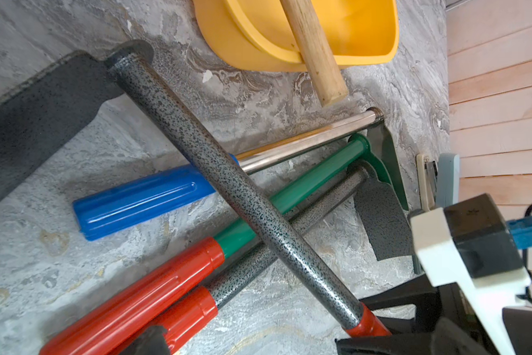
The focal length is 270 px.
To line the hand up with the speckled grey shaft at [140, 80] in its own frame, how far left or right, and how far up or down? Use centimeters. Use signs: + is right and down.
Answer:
-9.0, -6.5
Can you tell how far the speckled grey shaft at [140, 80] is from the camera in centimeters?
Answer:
15.5
